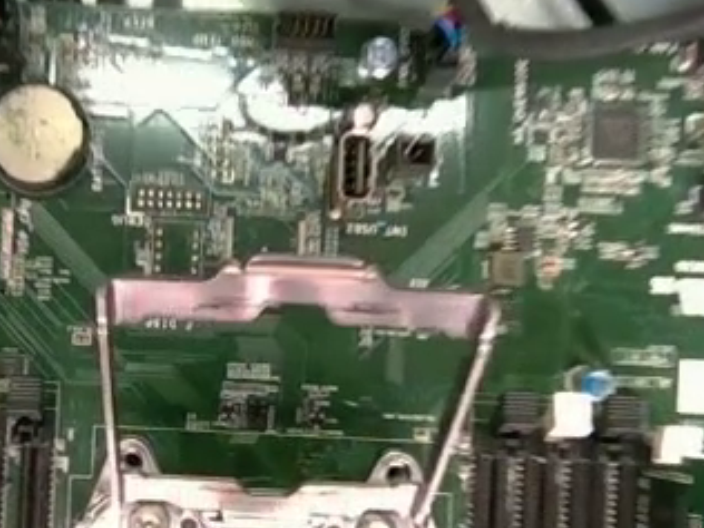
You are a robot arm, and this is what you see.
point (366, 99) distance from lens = 0.196m
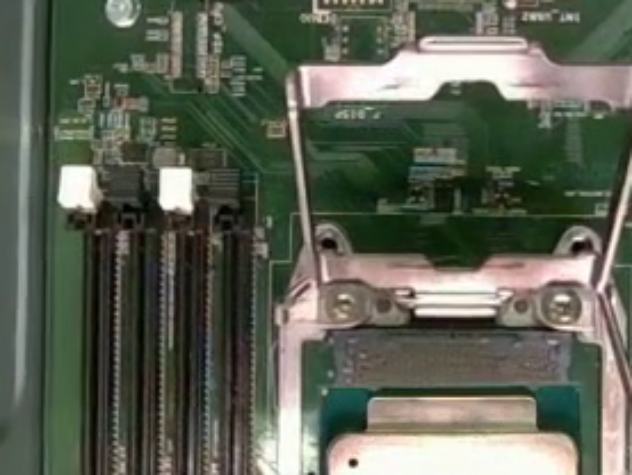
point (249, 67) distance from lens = 0.202m
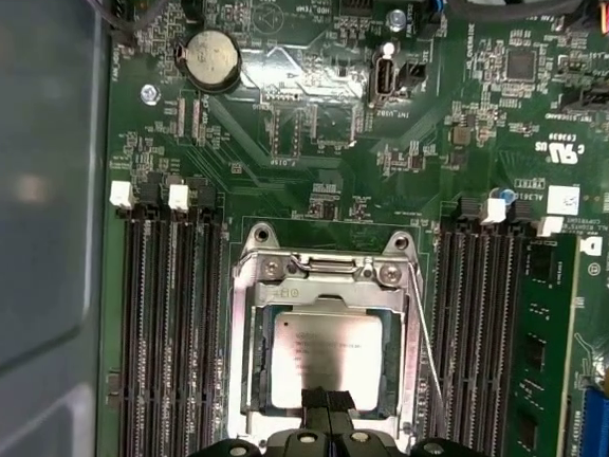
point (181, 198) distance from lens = 0.148m
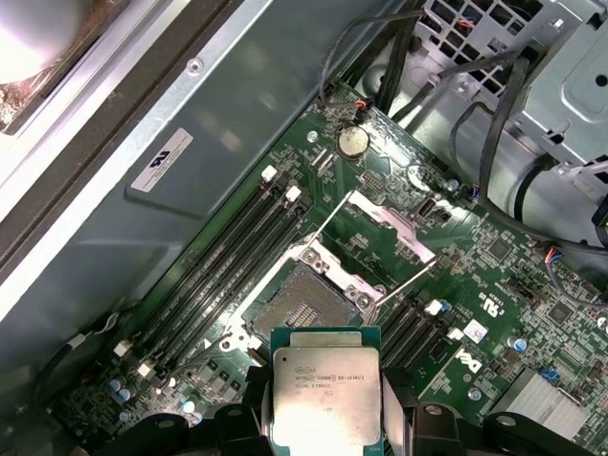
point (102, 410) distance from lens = 0.256m
